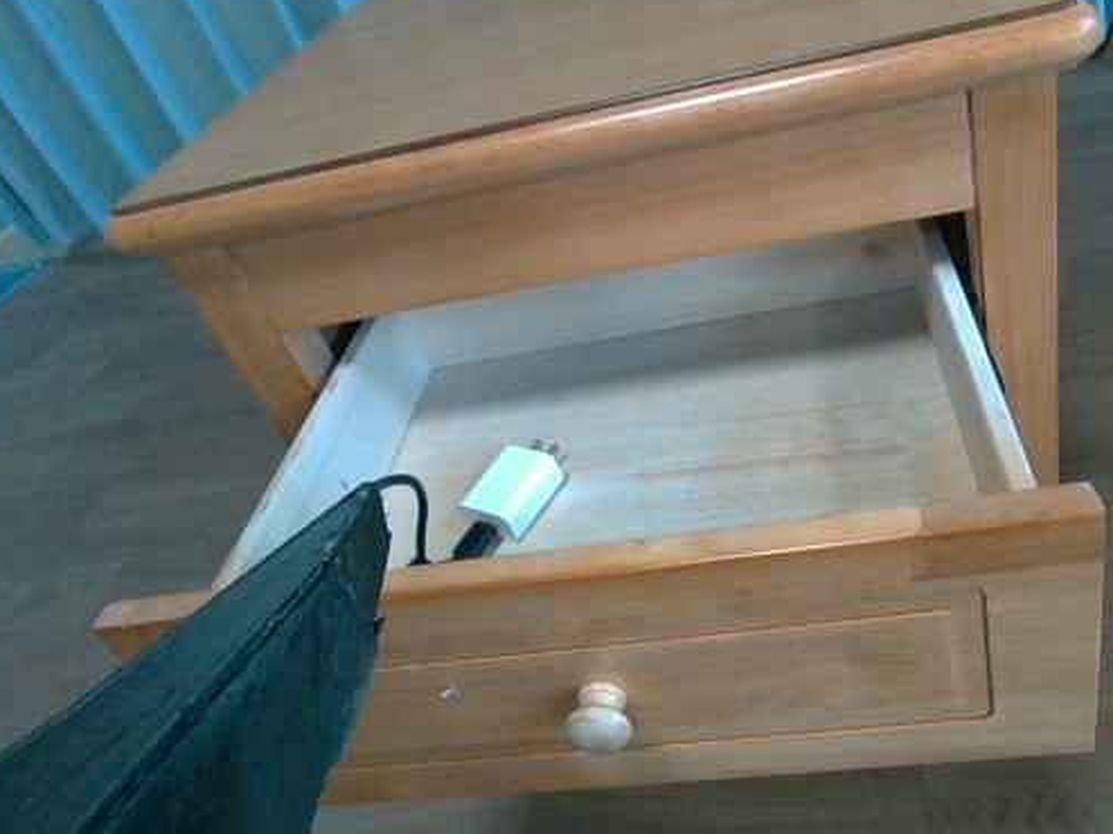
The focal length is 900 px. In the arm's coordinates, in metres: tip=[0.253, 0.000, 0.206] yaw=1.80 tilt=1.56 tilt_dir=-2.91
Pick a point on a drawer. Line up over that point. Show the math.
Drawer: at (686, 643)
Going straight down, the gripper lands: below the image
Offset right in the image ≈ -0.052 m
Offset up in the image ≈ 0.137 m
Image right, in the arm's axes = (cos(yaw), sin(yaw)) = (cos(1.80), sin(1.80)) = (-0.227, 0.974)
Image up, in the arm's axes = (-sin(yaw), cos(yaw)) = (-0.974, -0.227)
Move = offset right · image right + offset up · image up = -0.052 · (-0.227, 0.974) + 0.137 · (-0.974, -0.227) = (-0.122, -0.082) m
Goal = tip + move = (0.253, 0.000) + (-0.122, -0.082) = (0.131, -0.082) m
Length of the move = √((-0.122)² + (-0.082)²) = 0.147 m
Lined up already (within 0.02 m)? 0.147 ≥ 0.02, so no
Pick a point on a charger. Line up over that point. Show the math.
Charger: at (517, 488)
Going straight down, the gripper lands: below the image
Offset right in the image ≈ -0.151 m
Offset up in the image ≈ 0.284 m
Image right, in the arm's axes = (cos(yaw), sin(yaw)) = (cos(1.80), sin(1.80)) = (-0.227, 0.974)
Image up, in the arm's axes = (-sin(yaw), cos(yaw)) = (-0.974, -0.227)
Move = offset right · image right + offset up · image up = -0.151 · (-0.227, 0.974) + 0.284 · (-0.974, -0.227) = (-0.242, -0.212) m
Goal = tip + move = (0.253, 0.000) + (-0.242, -0.212) = (0.011, -0.212) m
Length of the move = √((-0.242)² + (-0.212)²) = 0.322 m
Lined up already (within 0.02 m)? 0.322 ≥ 0.02, so no
